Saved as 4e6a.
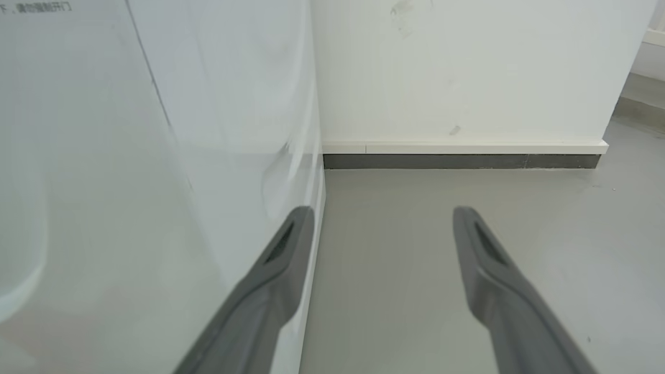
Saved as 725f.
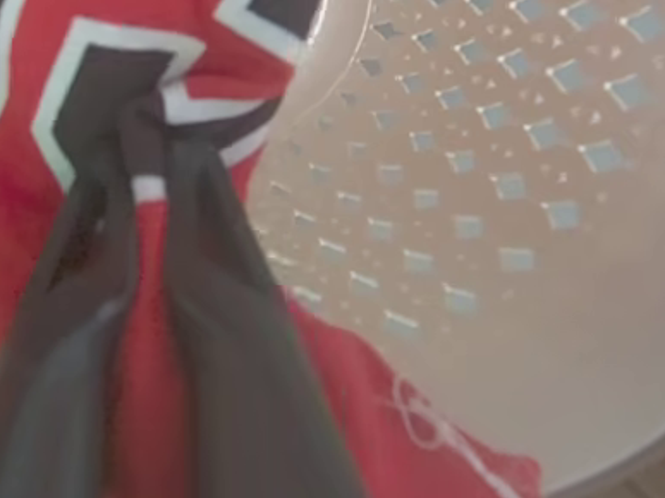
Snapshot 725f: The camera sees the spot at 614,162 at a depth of 18 cm.
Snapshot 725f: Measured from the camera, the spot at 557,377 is 16 cm away.
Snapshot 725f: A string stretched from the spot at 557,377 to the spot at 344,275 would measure 5 cm.
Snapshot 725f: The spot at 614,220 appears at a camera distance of 18 cm.
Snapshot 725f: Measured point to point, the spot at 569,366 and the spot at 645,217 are 3 cm apart.
